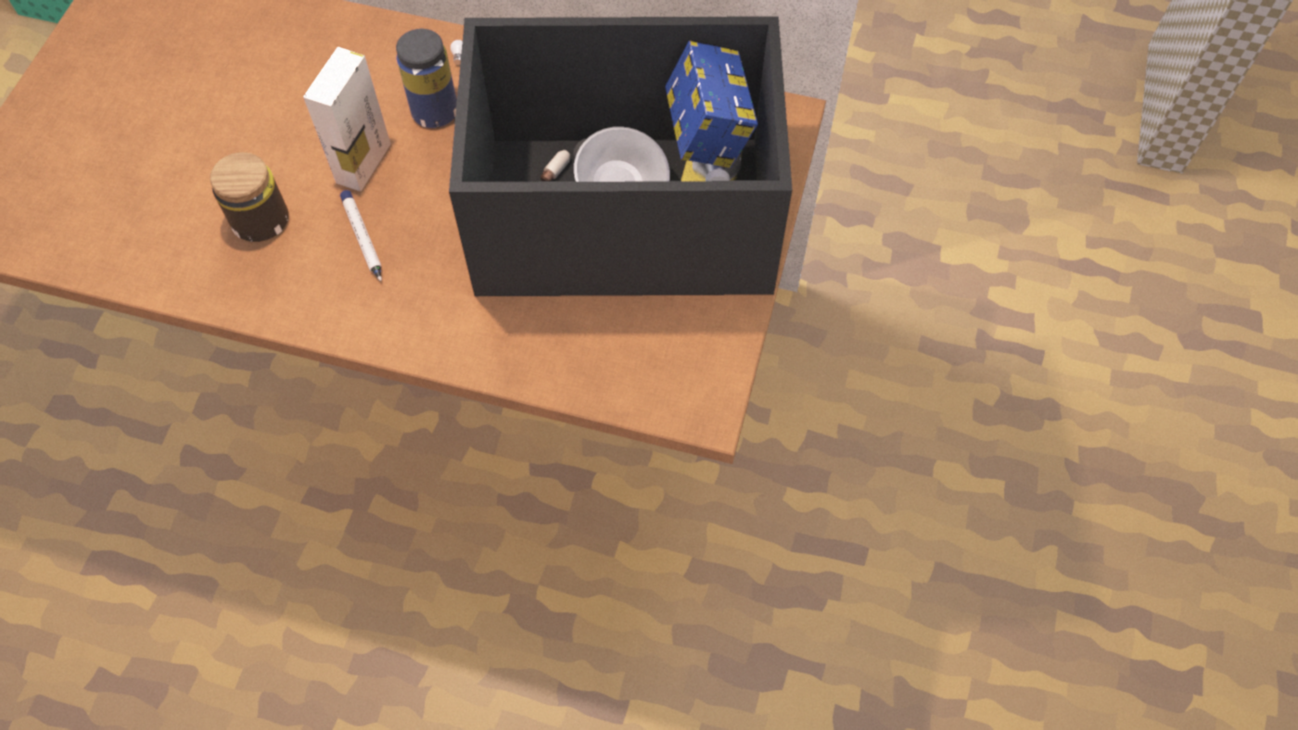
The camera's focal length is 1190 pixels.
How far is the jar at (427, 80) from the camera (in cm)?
159.5
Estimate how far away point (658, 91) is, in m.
1.538
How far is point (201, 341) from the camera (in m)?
2.261
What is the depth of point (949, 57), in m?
2.600
